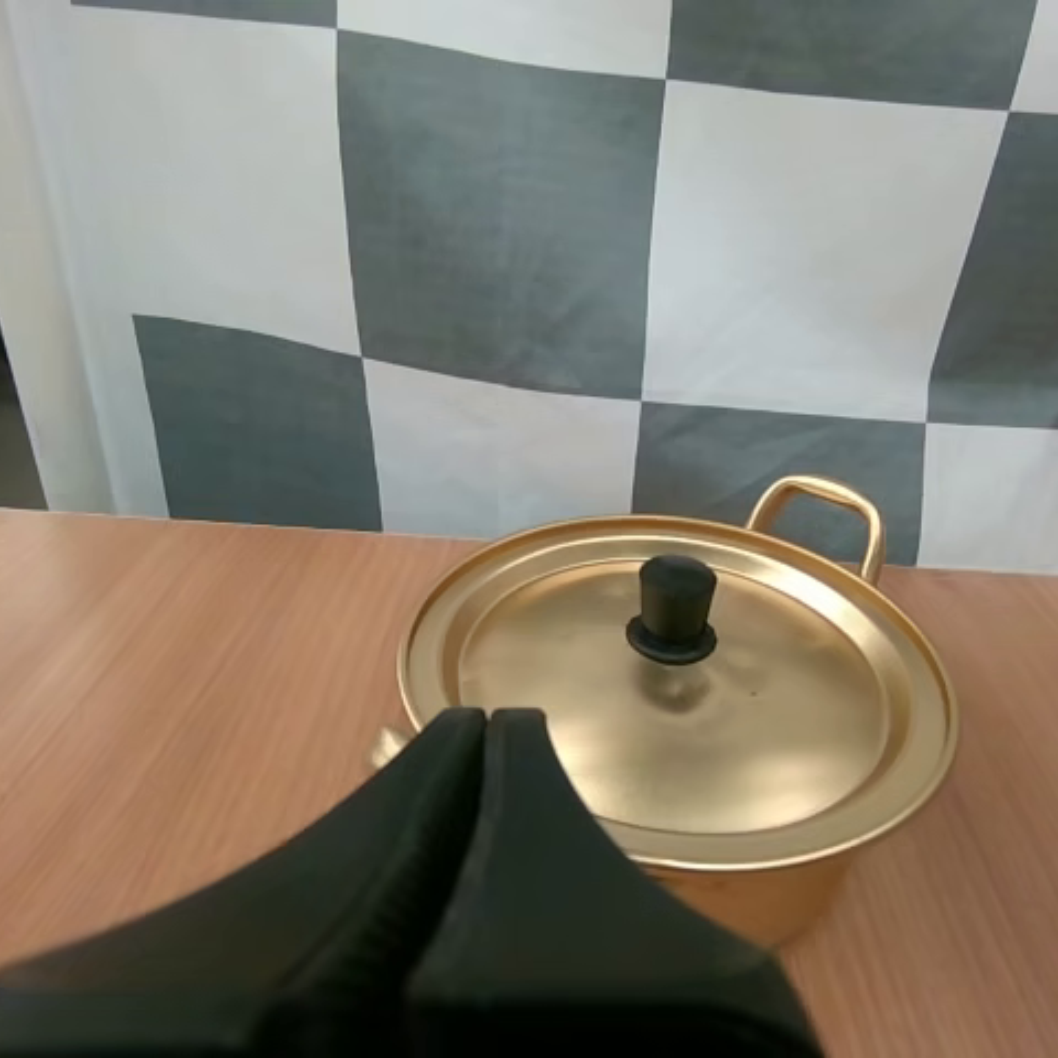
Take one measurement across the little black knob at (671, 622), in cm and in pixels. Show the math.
Actual span ≈ 3.3 cm
Edges: (670, 664), (673, 556)
Span in pixels = √((673 - 670)² + (664 - 556)²) = 108 px
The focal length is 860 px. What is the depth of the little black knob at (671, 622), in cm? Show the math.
Depth = focal length × actual span / span in pixels = 860 × 3.3 / 108 = 26.3 cm
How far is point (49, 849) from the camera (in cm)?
27.4
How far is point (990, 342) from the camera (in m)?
0.444
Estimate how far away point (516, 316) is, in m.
0.439
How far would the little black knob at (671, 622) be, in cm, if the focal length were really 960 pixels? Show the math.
Depth = focal length × actual span / span in pixels = 960 × 3.3 / 108 = 29.3 cm
